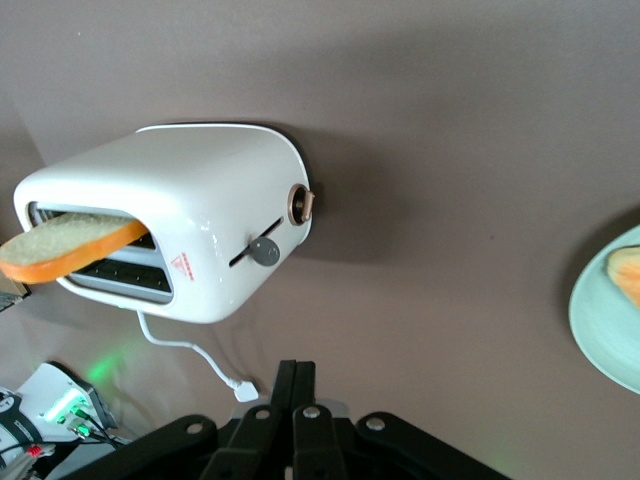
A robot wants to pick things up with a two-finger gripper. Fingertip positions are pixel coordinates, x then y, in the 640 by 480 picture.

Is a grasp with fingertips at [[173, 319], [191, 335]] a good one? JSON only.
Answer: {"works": false, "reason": "misses"}

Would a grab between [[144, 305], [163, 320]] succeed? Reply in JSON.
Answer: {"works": true}

